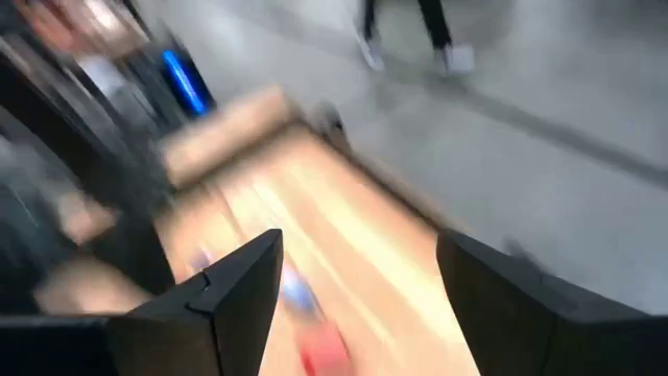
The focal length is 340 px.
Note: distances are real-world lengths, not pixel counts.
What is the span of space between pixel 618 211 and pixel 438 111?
3.361 feet

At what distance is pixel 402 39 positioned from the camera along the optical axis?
109.55 inches

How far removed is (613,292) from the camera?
1.17 m

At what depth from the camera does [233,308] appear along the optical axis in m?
0.07

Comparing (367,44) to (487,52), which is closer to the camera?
(487,52)

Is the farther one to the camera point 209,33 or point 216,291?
point 209,33

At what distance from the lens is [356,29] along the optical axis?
3069 mm

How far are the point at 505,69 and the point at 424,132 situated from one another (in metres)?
0.80

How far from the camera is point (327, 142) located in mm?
709

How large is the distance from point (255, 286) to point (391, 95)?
231.6 cm

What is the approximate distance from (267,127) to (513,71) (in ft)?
6.60

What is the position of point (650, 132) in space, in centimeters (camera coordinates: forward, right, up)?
(160.7, 152.4, 25.6)

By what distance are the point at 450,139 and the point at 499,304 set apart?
6.294ft

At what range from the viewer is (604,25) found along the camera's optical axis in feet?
7.50

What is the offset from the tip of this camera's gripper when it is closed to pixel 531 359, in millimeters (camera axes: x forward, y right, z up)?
(-45, 28, -15)

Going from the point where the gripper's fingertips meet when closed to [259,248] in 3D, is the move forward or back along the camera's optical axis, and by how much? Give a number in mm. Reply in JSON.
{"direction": "back", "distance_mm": 20}

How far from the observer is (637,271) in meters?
1.21

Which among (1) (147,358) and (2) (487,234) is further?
(2) (487,234)

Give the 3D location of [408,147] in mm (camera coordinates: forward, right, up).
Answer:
(1895, 427, 212)

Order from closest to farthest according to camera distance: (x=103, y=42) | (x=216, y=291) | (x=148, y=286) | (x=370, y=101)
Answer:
(x=216, y=291)
(x=148, y=286)
(x=103, y=42)
(x=370, y=101)

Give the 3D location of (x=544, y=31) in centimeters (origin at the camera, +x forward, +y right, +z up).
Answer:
(240.4, 151.9, 110.2)

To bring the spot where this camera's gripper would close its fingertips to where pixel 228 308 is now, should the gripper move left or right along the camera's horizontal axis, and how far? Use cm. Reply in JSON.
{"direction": "left", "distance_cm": 3.1}

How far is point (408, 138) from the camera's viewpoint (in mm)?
1949

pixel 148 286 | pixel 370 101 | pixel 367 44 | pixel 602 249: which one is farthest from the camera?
pixel 367 44

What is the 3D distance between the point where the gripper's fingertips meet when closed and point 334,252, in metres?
0.43

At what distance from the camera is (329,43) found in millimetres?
2997

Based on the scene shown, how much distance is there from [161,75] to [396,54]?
1719 mm
